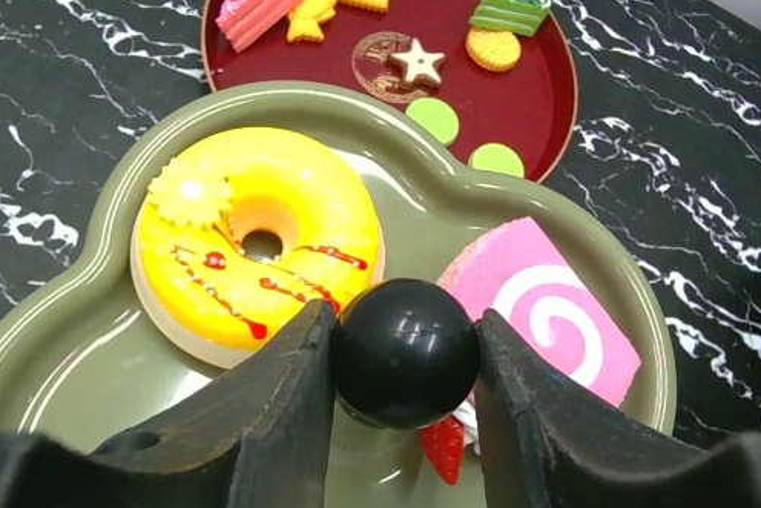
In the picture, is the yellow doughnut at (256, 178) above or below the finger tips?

Above.

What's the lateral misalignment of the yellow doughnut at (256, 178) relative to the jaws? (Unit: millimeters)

39 millimeters to the left.

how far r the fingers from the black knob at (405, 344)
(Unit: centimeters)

Approximately 3 centimeters.

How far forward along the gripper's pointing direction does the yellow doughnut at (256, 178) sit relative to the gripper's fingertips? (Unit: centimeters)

Approximately 4 centimeters.

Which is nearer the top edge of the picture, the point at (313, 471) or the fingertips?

The fingertips.

